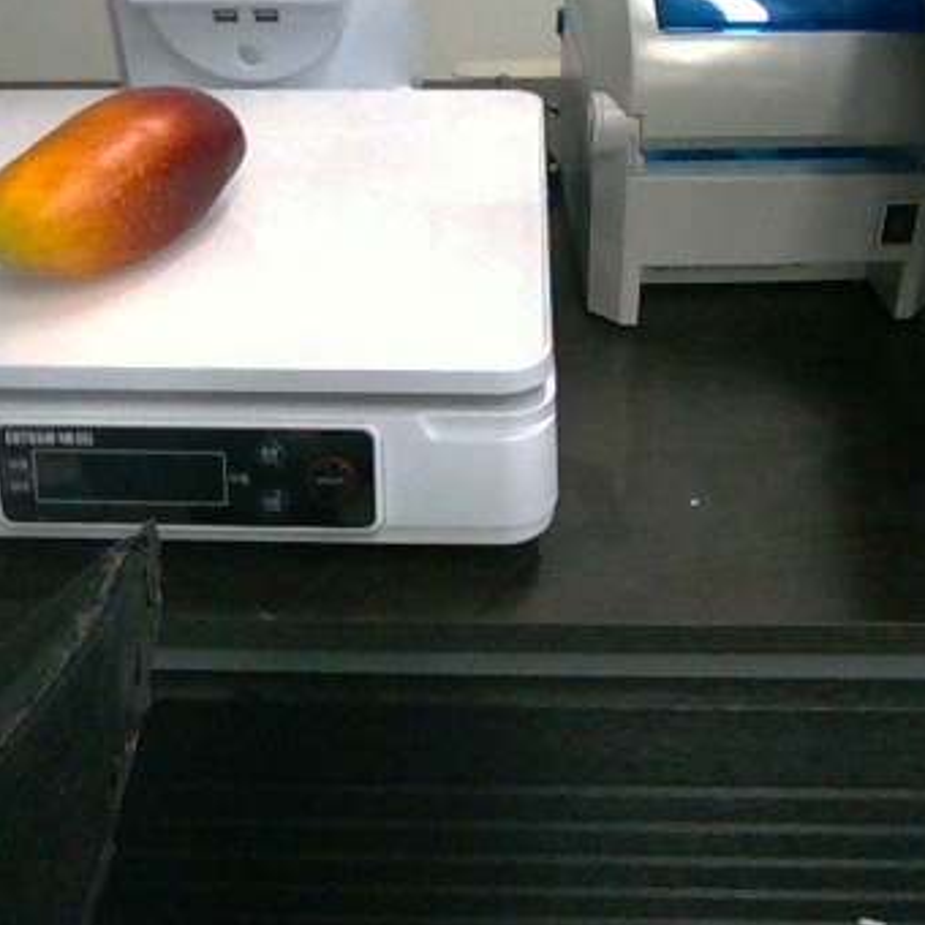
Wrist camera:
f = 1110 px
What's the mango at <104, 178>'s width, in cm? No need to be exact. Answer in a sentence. The true width of the mango at <104, 178> is 6 centimetres.
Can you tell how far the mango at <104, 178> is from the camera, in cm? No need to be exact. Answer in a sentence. From the viewpoint of this photo, the mango at <104, 178> is 40 centimetres away.
